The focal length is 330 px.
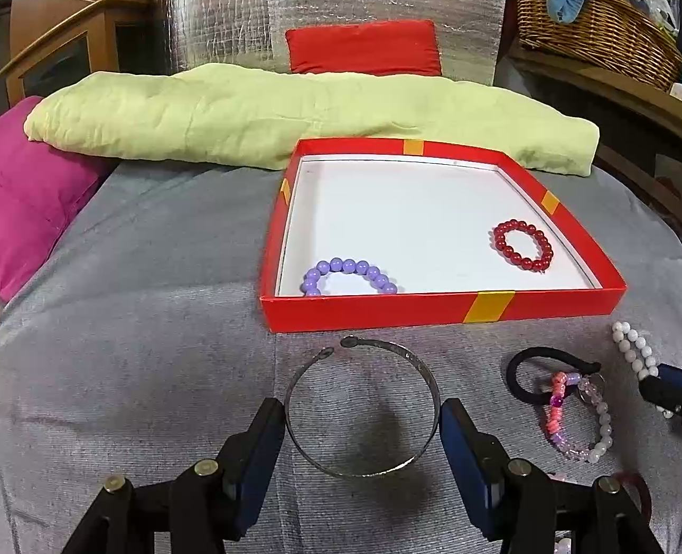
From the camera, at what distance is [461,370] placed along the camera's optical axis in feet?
0.55

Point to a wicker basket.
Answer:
[596, 28]

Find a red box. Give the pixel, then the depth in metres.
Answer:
(370, 312), 0.183 metres

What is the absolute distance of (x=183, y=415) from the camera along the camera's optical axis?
149 mm

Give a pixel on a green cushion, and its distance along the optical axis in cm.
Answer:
(280,112), 34.7 cm

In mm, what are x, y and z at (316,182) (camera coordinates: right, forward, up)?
(-27, 334, 100)

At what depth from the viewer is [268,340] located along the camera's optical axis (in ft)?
0.62

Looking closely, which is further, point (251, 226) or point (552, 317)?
point (251, 226)

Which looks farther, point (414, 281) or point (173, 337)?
point (414, 281)

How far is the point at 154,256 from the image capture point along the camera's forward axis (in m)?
0.26

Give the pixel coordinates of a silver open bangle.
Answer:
(362, 466)

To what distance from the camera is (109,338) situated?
0.617ft

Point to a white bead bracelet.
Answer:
(634, 350)

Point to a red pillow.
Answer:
(364, 46)

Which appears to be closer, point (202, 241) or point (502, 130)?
point (202, 241)

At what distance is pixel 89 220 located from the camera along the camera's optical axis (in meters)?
0.32

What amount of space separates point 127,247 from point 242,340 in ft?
0.59

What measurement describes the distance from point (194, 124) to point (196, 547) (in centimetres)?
38.8

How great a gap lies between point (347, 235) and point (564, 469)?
0.22 meters

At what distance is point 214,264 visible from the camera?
0.24 metres

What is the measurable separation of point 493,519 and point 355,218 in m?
0.25

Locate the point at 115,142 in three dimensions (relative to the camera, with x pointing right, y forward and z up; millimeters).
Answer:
(-280, 310, 179)

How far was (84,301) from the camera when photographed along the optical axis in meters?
0.22
